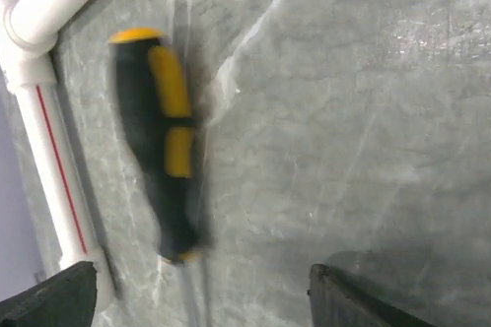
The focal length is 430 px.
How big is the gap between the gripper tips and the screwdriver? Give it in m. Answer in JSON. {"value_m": 0.078}
